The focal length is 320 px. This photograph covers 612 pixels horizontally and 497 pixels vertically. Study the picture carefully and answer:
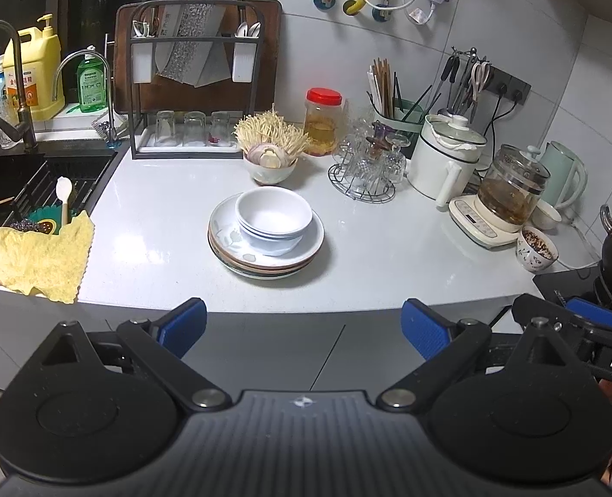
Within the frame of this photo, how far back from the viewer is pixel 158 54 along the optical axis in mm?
548

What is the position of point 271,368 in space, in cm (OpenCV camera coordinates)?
(-6.5, 22.5, 57.6)

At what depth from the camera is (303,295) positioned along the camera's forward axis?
50.5cm

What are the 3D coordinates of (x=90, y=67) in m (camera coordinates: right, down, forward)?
(-0.626, -0.510, 0.670)

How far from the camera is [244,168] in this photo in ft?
2.449

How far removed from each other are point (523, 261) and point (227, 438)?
815mm

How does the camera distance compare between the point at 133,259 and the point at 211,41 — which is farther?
the point at 211,41

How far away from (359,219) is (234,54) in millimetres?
455

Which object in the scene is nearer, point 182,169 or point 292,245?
point 292,245

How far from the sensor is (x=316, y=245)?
0.518 meters

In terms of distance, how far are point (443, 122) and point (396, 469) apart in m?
0.914

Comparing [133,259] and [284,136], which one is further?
[284,136]

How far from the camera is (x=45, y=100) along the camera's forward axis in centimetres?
65.6

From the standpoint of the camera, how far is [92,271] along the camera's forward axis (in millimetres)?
445

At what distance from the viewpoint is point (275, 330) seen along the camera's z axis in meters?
0.501

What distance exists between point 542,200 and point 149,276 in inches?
44.67

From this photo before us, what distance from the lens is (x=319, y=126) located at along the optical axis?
2.684ft

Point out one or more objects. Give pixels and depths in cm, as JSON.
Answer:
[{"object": "plates", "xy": [228, 243], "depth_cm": 51.6}, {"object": "nested bowls", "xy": [274, 220], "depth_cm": 60.4}]
